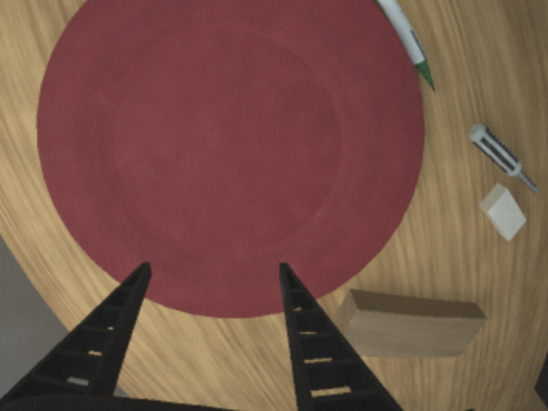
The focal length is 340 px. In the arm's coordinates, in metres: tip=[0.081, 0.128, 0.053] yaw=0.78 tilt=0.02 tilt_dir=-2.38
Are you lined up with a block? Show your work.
Block: pixel (406, 325)
Where the gripper would land: (232, 158)
Gap right in the image ≈ 0.141 m
Gap up in the image ≈ -0.137 m
Image right, in the arm's axes = (cos(yaw), sin(yaw)) = (cos(0.78), sin(0.78)) = (0.711, 0.703)
Image up, in the arm's axes = (-sin(yaw), cos(yaw)) = (-0.703, 0.711)
Move = gap right × image right + gap up × image up = 0.141 × (0.711, 0.703) + (-0.137) × (-0.703, 0.711) = (0.197, 0.002) m
New position = tip + move = (0.081, 0.128) + (0.197, 0.002) = (0.278, 0.130) m
Length of the move = √(0.197² + 0.002²) = 0.197 m
Lined up (within 0.02 m)? 0.197 ≥ 0.02, so no
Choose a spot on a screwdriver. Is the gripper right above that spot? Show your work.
Screwdriver: pixel (499, 153)
Where the gripper would land: (232, 158)
Gap right in the image ≈ 0.198 m
Gap up in the image ≈ 0.007 m
Image right, in the arm's axes = (cos(yaw), sin(yaw)) = (cos(0.78), sin(0.78)) = (0.711, 0.703)
Image up, in the arm's axes = (-sin(yaw), cos(yaw)) = (-0.703, 0.711)
Move = gap right × image right + gap up × image up = 0.198 × (0.711, 0.703) + 0.007 × (-0.703, 0.711) = (0.136, 0.144) m
New position = tip + move = (0.081, 0.128) + (0.136, 0.144) = (0.217, 0.272) m
Length of the move = √(0.136² + 0.144²) = 0.198 m
Lined up (within 0.02 m)? 0.198 ≥ 0.02, so no
